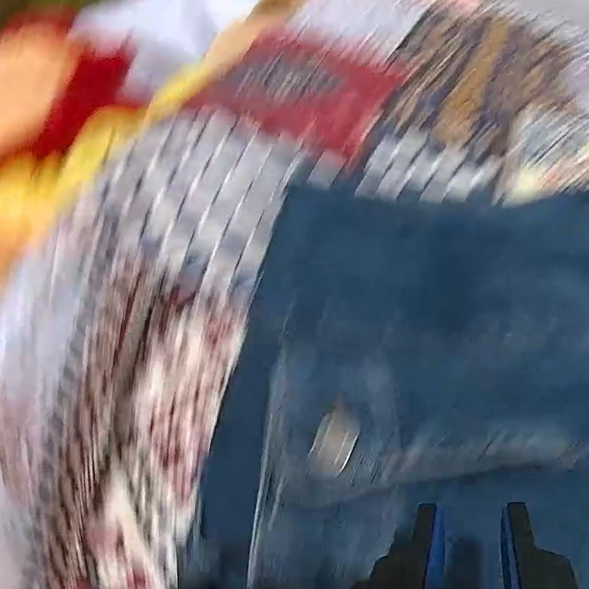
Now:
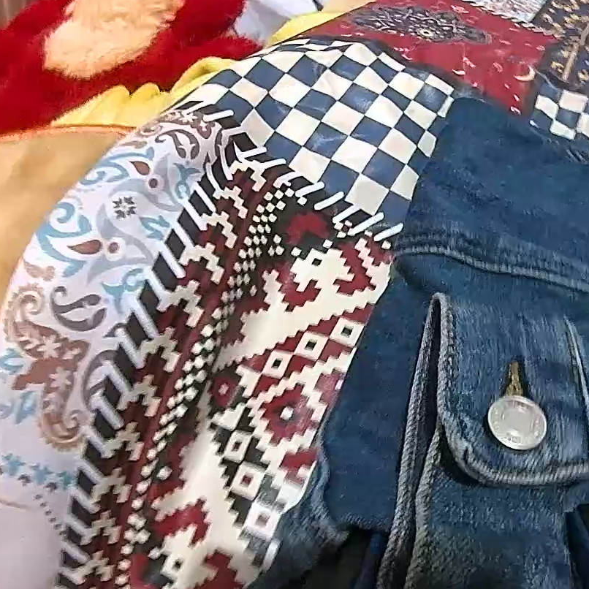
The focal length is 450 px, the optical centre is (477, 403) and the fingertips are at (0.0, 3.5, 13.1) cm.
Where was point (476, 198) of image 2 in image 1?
[307, 268]
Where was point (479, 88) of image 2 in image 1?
[321, 145]
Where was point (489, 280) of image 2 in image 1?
[316, 338]
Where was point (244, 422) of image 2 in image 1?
[143, 470]
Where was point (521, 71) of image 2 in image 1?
[365, 121]
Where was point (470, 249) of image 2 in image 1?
[301, 315]
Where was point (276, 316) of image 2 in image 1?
[159, 379]
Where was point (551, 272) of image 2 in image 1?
[368, 323]
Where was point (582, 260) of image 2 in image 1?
[395, 309]
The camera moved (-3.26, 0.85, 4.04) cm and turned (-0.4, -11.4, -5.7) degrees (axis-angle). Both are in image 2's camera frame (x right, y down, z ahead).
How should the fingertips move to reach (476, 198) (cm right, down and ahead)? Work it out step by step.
Match in image 1: (307, 268)
Lens distortion: too large to triangulate
Depth ≈ 16.6 cm
Right of the camera ≈ 0.0 cm
Down from the camera ≈ -8.2 cm
From the fingertips = (right, down, depth) - fingertips = (0.0, -8.2, 16.6) - (0.0, 3.5, 13.1) = (0.0, -11.7, 3.5) cm
Between the fingers? no
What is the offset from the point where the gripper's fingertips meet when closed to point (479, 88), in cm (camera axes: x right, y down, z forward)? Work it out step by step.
Match in image 1: (321, 145)
Lens distortion: too large to triangulate
Depth ≈ 20.0 cm
Right of the camera ≈ 0.1 cm
Down from the camera ≈ -17.1 cm
From the fingertips = (right, down, depth) - fingertips = (0.1, -17.1, 20.0) - (0.0, 3.5, 13.1) = (0.1, -20.6, 6.9) cm
Between the fingers? no
